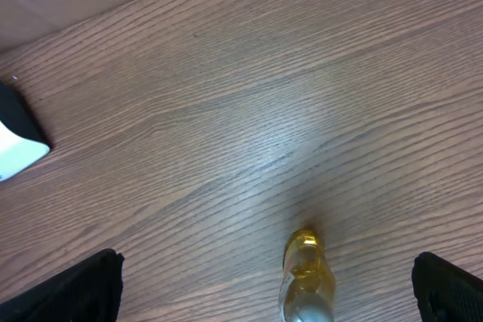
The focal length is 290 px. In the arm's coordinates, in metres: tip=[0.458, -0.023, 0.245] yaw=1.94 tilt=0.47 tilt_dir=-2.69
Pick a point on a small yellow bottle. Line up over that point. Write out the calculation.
Small yellow bottle: at (308, 285)
Where the gripper would land: (285, 198)
Gap right in the picture ≈ 0.018 m
Gap up in the picture ≈ -0.047 m
Picture right, in the arm's axes = (cos(yaw), sin(yaw)) = (cos(1.94), sin(1.94)) = (-0.361, 0.933)
Picture up, in the arm's axes = (-sin(yaw), cos(yaw)) = (-0.933, -0.361)
Move = gap right · picture right + gap up · picture up = 0.018 · (-0.361, 0.933) + (-0.047) · (-0.933, -0.361) = (0.037, 0.034) m
New position = tip + move = (0.458, -0.023) + (0.037, 0.034) = (0.495, 0.011) m
Length of the move = √(0.037² + 0.034²) = 0.050 m
Lined up before moving (within 0.02 m)? 0.050 ≥ 0.02, so no
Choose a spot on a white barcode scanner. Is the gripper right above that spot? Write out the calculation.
White barcode scanner: at (20, 147)
Where the gripper would land: (285, 198)
Gap right in the picture ≈ -0.305 m
Gap up in the picture ≈ 0.058 m
Picture right, in the arm's axes = (cos(yaw), sin(yaw)) = (cos(1.94), sin(1.94)) = (-0.361, 0.933)
Picture up, in the arm's axes = (-sin(yaw), cos(yaw)) = (-0.933, -0.361)
Move = gap right · picture right + gap up · picture up = -0.305 · (-0.361, 0.933) + 0.058 · (-0.933, -0.361) = (0.056, -0.306) m
New position = tip + move = (0.458, -0.023) + (0.056, -0.306) = (0.514, -0.329) m
Length of the move = √(0.056² + (-0.306)²) = 0.311 m
Lined up (within 0.02 m)? 0.311 ≥ 0.02, so no
